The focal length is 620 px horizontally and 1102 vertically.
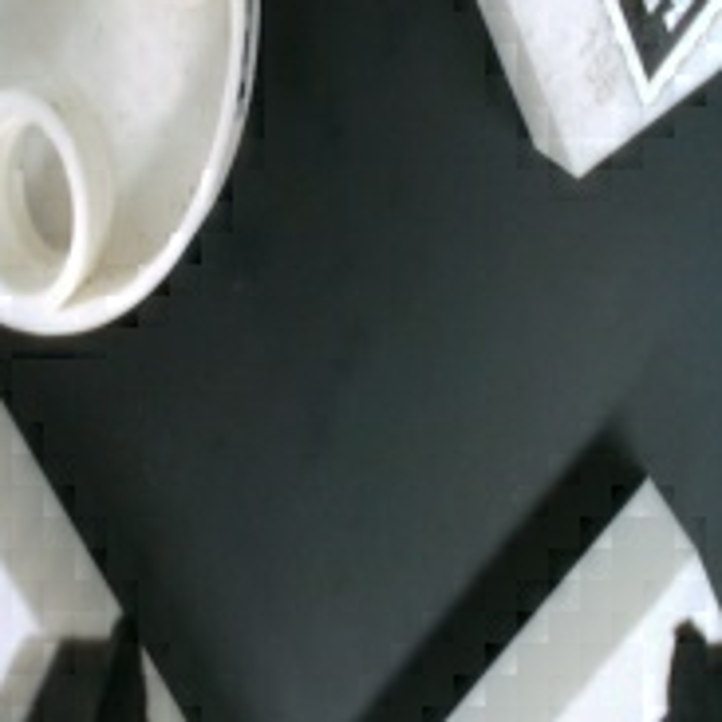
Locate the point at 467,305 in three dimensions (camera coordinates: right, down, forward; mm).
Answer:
(33, -10, 192)

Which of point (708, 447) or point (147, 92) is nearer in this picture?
point (147, 92)

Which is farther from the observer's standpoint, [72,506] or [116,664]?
[72,506]

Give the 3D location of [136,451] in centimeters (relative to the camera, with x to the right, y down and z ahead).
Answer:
(-7.1, 1.6, 19.7)

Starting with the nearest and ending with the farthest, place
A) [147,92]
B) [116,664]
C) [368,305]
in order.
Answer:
[116,664]
[147,92]
[368,305]

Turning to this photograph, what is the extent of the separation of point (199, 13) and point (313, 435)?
78mm

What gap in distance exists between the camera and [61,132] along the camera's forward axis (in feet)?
0.500

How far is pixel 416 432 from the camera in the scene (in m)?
0.199

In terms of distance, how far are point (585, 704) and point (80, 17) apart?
0.178 m

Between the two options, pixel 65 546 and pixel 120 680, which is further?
pixel 65 546

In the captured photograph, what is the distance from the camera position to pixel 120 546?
202mm

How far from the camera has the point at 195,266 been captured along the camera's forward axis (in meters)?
0.188

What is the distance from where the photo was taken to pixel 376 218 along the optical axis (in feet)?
0.614

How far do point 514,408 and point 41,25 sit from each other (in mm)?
150

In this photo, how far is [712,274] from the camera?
0.193 m

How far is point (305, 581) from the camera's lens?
0.677ft

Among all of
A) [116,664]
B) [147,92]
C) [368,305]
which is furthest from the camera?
[368,305]

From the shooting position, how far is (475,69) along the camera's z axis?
0.181 m

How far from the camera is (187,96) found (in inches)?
6.67

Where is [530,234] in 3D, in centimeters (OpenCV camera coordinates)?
(5.2, -2.2, 18.9)

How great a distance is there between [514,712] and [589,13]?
0.119 metres

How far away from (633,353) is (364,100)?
96mm

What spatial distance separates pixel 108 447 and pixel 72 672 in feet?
0.424
